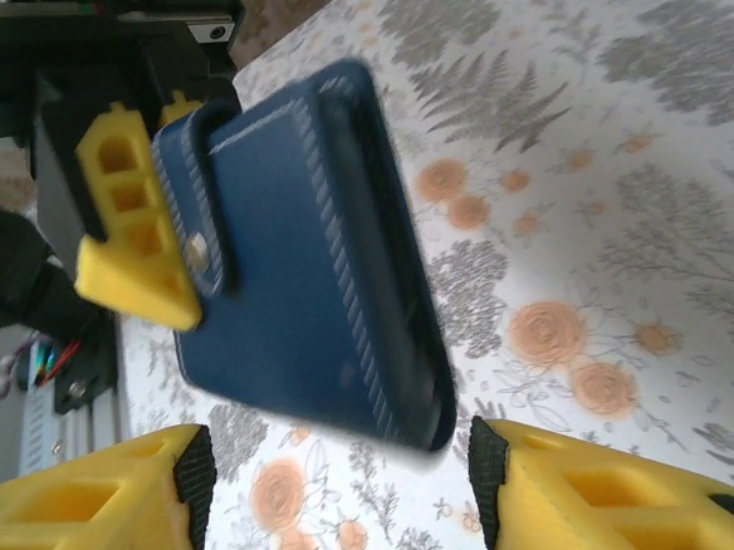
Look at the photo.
### In which direction and by how much should the end effector translate sideways to align with the card holder at pixel (307, 271), in m? Return JSON. Positive means right.
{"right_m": -0.007}

### What depth would a depth sensor at the camera report for the card holder at pixel (307, 271), in m? Return JSON.
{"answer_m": 0.099}

### How far should the fingers shift up or down, in the wrist frame, to be in line with the card holder at pixel (307, 271), in m? Return JSON. Use signs: + is down.
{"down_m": -0.027}

